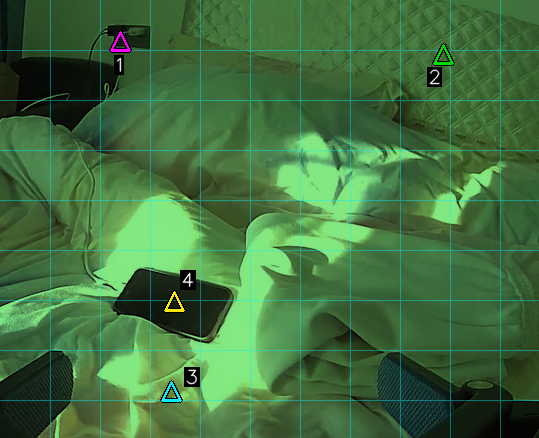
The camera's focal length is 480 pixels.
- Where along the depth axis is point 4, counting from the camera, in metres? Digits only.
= 0.571
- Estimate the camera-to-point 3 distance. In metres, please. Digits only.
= 0.445
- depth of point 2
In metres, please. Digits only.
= 1.145
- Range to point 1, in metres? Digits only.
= 1.625
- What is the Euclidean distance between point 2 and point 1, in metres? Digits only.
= 1.142
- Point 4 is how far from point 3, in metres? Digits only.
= 0.145
